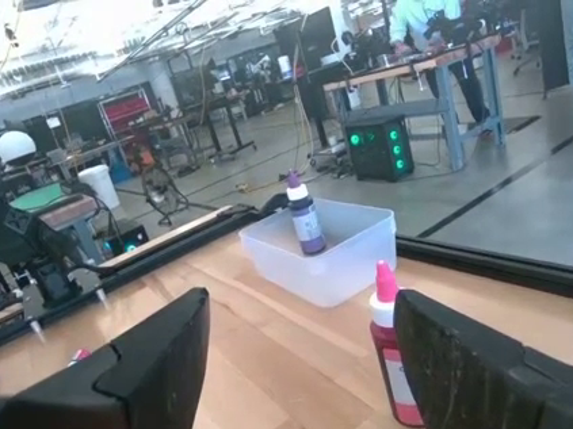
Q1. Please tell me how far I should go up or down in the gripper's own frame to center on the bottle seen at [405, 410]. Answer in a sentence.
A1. The gripper's vertical error to the bottle seen at [405, 410], expressed in its own frame, is 15.9 centimeters down.

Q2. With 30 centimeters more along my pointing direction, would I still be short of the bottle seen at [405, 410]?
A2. Nope.

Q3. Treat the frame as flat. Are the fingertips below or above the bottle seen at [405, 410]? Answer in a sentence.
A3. The fingertips appear above the bottle seen at [405, 410] in the frame.

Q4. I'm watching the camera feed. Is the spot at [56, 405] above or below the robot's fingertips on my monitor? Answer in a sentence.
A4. The spot at [56, 405] appears below the robot's fingertips in the photo.

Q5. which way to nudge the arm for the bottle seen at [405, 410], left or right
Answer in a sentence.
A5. Relative to the end effector, the bottle seen at [405, 410] falls on the right.

